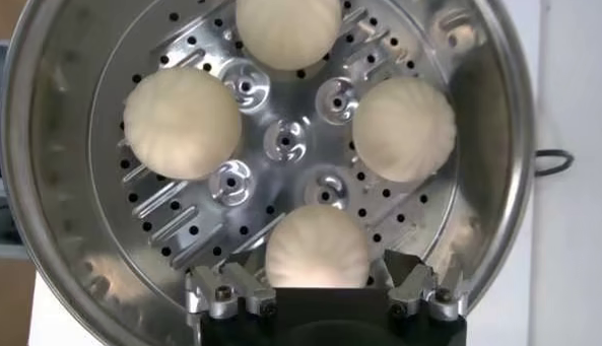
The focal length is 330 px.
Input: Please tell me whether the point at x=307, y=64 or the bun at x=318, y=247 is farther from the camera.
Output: The point at x=307, y=64 is farther.
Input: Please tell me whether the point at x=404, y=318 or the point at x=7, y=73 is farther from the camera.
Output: The point at x=7, y=73 is farther.
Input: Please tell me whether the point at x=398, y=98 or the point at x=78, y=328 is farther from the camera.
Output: The point at x=78, y=328 is farther.
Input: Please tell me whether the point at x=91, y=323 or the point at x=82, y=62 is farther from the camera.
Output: The point at x=82, y=62 is farther.
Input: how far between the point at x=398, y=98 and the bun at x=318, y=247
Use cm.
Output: Around 11.0 cm.
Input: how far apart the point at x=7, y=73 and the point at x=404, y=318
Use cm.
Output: That's roughly 23.0 cm.
